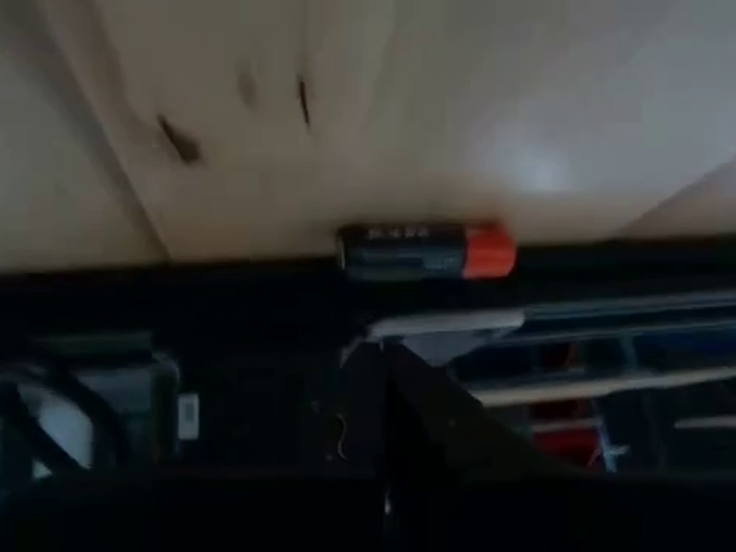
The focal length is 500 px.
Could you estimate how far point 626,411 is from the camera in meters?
3.526

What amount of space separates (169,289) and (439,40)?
10.2 cm

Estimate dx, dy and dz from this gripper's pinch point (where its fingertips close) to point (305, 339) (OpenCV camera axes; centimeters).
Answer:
(-1.9, -0.1, 3.0)

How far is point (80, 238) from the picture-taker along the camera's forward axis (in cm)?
11.9

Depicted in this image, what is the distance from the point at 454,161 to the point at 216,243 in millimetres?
66

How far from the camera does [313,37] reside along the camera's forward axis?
72 mm

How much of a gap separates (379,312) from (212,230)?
0.054 meters

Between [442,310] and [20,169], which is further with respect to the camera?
[442,310]

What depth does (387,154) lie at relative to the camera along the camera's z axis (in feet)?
0.340

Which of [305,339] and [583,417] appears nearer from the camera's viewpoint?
[305,339]

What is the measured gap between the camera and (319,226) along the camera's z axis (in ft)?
0.433

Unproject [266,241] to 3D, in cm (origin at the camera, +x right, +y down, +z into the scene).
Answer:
(-2.9, -1.0, 13.7)

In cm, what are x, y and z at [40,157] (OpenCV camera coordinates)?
(-6.0, -2.2, 8.7)

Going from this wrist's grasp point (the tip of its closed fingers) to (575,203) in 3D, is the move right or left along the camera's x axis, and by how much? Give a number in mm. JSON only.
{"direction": "right", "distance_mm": 55}

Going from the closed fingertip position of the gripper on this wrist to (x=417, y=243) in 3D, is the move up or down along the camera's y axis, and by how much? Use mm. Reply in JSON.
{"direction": "up", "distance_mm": 28}

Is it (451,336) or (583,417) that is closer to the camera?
(451,336)

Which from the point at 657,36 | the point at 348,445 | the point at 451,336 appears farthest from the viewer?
the point at 451,336

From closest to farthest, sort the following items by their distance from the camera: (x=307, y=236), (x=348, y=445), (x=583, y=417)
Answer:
(x=348, y=445), (x=307, y=236), (x=583, y=417)

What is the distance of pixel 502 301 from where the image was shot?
0.532 ft

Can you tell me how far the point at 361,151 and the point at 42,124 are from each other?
0.190ft

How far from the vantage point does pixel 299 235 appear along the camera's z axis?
135 millimetres

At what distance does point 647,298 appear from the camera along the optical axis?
0.571 ft

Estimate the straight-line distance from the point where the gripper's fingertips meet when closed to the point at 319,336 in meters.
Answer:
0.037

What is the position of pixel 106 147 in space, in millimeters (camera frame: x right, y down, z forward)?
(-48, -24, 87)

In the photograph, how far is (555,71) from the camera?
0.286 ft
